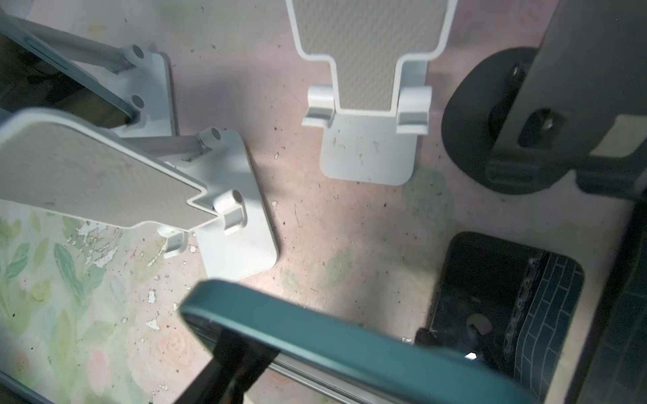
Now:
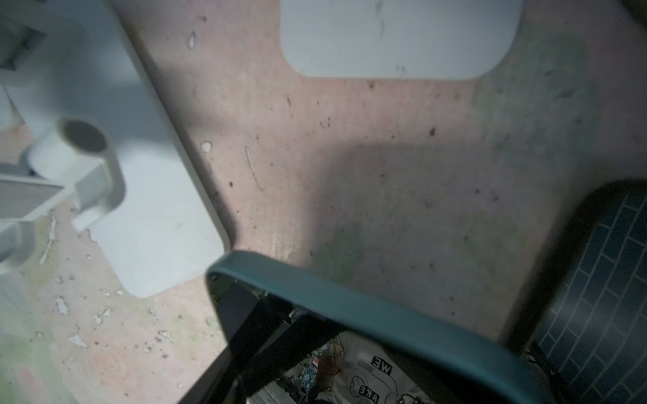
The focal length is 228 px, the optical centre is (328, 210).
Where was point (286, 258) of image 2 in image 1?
[309, 266]
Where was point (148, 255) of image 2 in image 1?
[230, 259]
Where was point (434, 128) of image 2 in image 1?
[385, 203]
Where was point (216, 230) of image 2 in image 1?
[273, 247]
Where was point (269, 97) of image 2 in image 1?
[310, 183]
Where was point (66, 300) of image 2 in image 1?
[156, 292]
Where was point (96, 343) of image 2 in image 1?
[167, 326]
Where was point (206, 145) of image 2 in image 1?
[274, 202]
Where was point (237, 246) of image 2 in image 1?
[281, 258]
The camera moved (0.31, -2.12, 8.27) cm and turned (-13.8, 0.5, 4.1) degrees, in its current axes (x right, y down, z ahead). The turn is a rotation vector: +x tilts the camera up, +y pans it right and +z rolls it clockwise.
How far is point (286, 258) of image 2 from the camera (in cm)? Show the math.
Same point in image 1: (309, 266)
Lens distortion: small
Corrected for the turn = (309, 266) rotated by (13.8, -0.5, -4.1) degrees = (310, 211)
Shift in y = 211 - 258 = -47 px
Pixels from centre = 211 - 210 = 1 px
Depth = (focal length * move down - pixels from centre * move ahead) / shift = (228 * (-2.12) - 1 * 8.27) / (-47) = (-483.36 - 8.27) / (-47) = -491.63 / (-47) = 10.5 cm
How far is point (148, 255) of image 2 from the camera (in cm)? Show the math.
Same point in image 1: (230, 259)
Lens distortion: small
Corrected for the turn = (230, 259) rotated by (13.8, -0.5, -4.1) degrees = (232, 210)
Shift in x = 232 - 148 = 84 px
Pixels from centre = 232 - 328 = -96 px
Depth = (focal length * move right - pixels from centre * move ahead) / shift = (228 * 0.31 - (-96) * 8.27) / 84 = (70.68 - (-793.92)) / 84 = 864.6 / 84 = 10.3 cm
